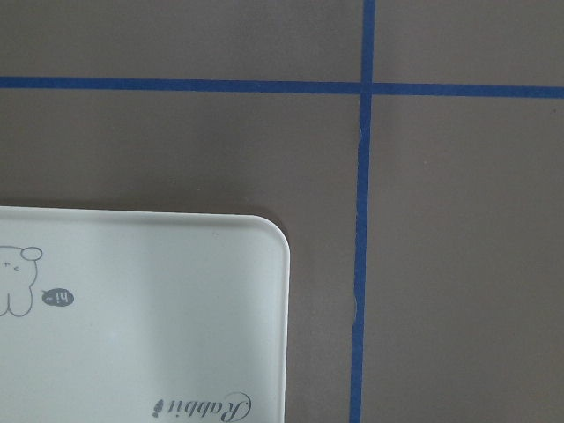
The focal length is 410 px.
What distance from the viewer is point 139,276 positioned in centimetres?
35.8

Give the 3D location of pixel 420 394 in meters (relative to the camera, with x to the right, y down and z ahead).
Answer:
(0.124, 0.165, 0.362)

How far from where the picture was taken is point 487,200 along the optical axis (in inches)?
13.91

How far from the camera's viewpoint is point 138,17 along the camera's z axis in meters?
0.350

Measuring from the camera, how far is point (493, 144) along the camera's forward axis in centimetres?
35.1

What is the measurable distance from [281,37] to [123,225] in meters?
0.213

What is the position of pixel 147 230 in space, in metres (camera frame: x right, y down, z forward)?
(-0.118, 0.018, 0.356)

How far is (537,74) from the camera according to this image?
0.347 metres

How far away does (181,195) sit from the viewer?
35.7 centimetres

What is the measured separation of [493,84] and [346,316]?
238mm

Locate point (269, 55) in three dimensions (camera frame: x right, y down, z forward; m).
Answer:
(-0.011, -0.134, 0.350)

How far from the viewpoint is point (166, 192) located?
0.357 m

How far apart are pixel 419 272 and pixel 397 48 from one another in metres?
0.195

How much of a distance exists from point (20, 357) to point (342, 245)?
30.5 cm

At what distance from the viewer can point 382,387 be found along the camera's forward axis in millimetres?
363

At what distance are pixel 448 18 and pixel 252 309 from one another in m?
0.303

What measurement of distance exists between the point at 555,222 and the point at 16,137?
0.479 m

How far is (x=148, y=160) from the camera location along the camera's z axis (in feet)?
1.169
